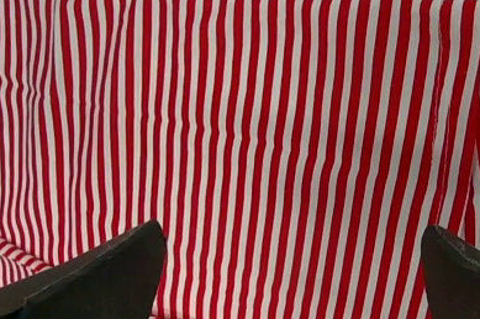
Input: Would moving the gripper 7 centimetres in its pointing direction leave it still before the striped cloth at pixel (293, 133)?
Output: Yes.
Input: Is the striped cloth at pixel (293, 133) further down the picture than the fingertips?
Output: No.
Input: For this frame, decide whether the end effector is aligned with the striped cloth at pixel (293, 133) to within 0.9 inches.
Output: No.
